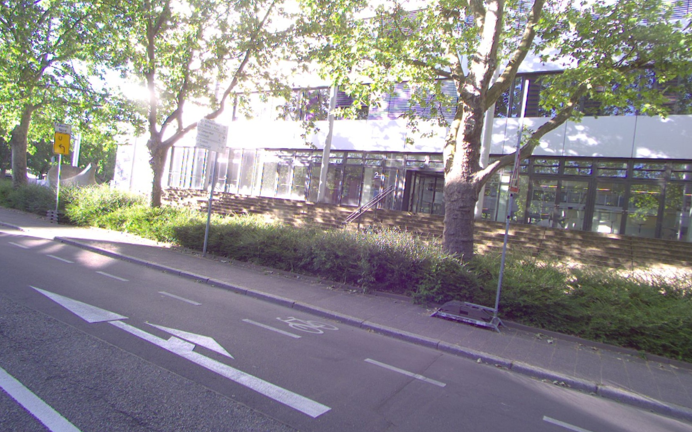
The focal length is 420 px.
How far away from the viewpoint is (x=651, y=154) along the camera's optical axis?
1737 cm

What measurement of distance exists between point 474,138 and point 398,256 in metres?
2.79

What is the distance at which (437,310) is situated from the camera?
8061 mm

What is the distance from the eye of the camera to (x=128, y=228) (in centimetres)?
1312

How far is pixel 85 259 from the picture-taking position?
9131 millimetres

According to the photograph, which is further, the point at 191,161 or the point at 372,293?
the point at 191,161

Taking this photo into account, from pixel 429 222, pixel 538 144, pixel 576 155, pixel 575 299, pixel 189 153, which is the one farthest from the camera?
pixel 189 153

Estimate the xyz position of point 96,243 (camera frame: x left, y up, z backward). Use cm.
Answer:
(693, -74, -1135)

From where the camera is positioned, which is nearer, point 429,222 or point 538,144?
point 538,144

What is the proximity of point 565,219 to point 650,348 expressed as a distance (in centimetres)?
1341

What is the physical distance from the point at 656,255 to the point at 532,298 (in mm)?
8146

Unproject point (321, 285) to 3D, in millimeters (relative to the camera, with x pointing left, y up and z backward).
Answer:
(542, -1496, -9263)

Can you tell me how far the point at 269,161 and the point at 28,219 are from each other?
571 inches

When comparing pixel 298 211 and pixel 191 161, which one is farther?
pixel 191 161

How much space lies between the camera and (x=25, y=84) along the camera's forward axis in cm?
1575

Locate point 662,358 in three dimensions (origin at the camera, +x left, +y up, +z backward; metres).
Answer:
(-4.74, -2.06, -6.46)

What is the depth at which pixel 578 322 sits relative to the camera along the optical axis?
288 inches

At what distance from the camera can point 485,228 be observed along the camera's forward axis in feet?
51.5

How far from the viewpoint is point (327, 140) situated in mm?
20446

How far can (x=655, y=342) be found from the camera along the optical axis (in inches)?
259

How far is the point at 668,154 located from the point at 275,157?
20.9 metres

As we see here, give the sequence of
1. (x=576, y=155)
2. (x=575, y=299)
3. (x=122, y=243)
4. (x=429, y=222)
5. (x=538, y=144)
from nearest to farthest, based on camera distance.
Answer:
1. (x=575, y=299)
2. (x=538, y=144)
3. (x=122, y=243)
4. (x=429, y=222)
5. (x=576, y=155)

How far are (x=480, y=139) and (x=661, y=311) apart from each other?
4.23m
